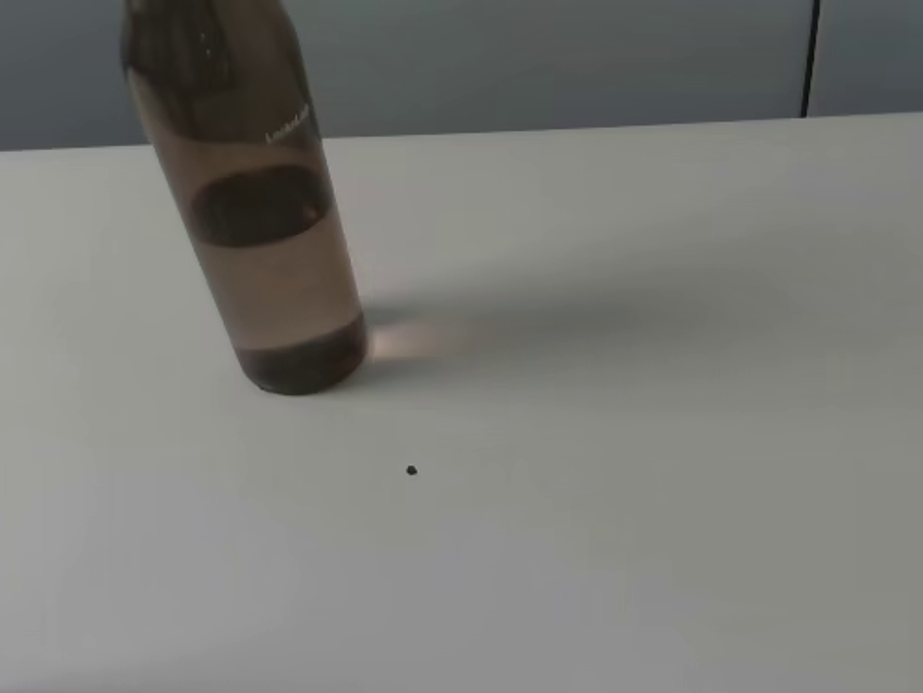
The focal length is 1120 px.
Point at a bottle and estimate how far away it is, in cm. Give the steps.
Location: (211, 65)
Endpoints: (178, 206), (327, 170)
Size in the image = √((327 - 178)² + (206 - 170)²) = 153 px
Physical size ≈ 6.2 cm
Distance from the camera = focal length × physical size / size in the image = 1120 × 6.2 / 153 = 45.4 cm
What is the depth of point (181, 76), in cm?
41.4
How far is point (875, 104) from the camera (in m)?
0.850
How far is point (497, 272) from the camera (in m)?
0.606
